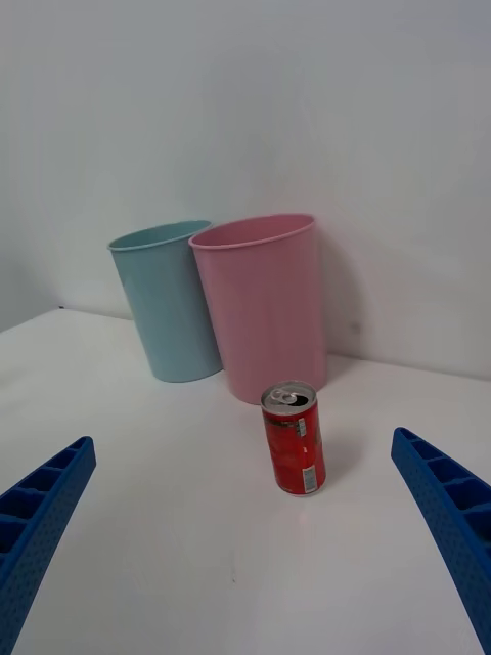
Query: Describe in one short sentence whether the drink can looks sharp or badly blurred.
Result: The drink can looks reasonably sharp, not badly blurred.
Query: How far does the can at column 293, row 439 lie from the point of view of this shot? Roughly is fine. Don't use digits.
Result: Thirty-six centimetres.
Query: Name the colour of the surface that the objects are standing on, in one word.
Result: White
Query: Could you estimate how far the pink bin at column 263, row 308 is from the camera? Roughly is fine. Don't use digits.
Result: Forty-eight centimetres.
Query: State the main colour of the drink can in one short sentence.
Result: The drink can is mainly red.
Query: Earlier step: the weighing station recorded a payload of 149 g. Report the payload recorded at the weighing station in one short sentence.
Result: The weighing station recorded a payload of 149 g.
